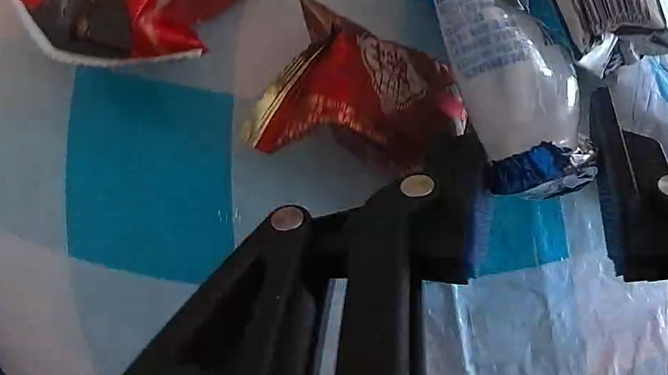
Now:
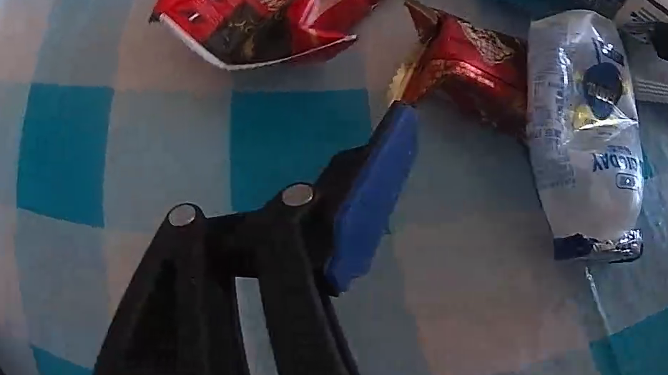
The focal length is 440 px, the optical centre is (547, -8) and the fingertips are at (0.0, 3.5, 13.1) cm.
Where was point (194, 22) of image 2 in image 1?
out of view
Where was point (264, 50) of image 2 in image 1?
[100, 33]
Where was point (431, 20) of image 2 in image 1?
[324, 27]
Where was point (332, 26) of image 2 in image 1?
[193, 12]
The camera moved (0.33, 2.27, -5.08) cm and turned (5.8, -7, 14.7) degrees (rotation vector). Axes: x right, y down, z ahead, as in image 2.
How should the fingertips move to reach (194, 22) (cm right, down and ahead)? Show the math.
Match in image 1: out of view, so can't triangulate
Estimated depth: about 11.1 cm
Right of the camera: about -11.8 cm
Down from the camera: about 1.0 cm
Offset = (right, down, depth) - fingertips = (-11.8, 1.0, 11.1) - (0.0, 3.5, 13.1) = (-11.8, -2.5, -2.0) cm
Would the fingertips close on that exact spot? no
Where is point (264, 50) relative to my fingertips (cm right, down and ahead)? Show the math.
Match in image 1: (100, 33)
Lens distortion: too large to triangulate
Estimated depth: about 12.0 cm
Right of the camera: about -9.2 cm
Down from the camera: about 1.9 cm
Offset = (right, down, depth) - fingertips = (-9.2, 1.9, 12.0) - (0.0, 3.5, 13.1) = (-9.2, -1.6, -1.1) cm
Would the fingertips close on that exact spot? no
